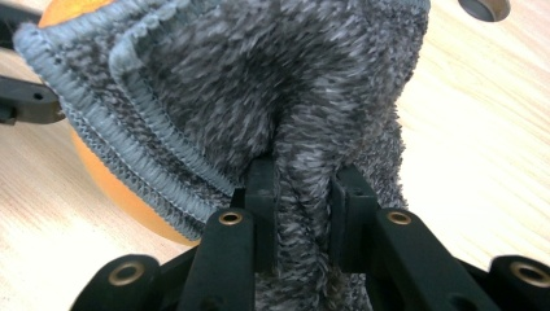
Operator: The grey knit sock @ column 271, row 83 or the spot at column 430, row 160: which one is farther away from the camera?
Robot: The spot at column 430, row 160.
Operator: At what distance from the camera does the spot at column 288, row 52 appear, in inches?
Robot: 3.0 inches.
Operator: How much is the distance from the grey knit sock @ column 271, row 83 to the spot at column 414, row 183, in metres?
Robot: 0.155 metres.
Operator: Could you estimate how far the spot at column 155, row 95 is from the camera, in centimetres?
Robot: 7.0 centimetres.
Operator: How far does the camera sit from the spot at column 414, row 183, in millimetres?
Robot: 195 millimetres.
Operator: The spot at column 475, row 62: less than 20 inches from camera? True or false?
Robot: True.
